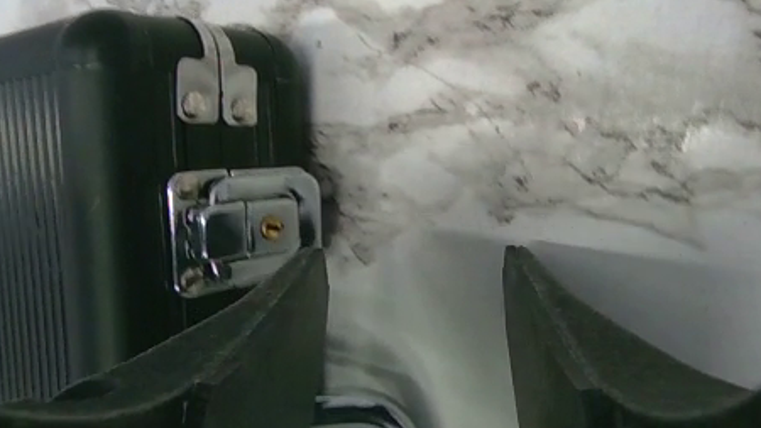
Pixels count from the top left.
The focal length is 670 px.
Q1. i need the depth for the silver latch located at (237, 222)
A1. The depth is 16 centimetres.

Q2. Distance from the end of the fingers to the black case located at (44, 139), please.
A2. The gap is 9 centimetres.

Q3. How far across, left or right, is the silver latch located at (237, 222) from the jaws?
A3. 4 centimetres left, roughly.

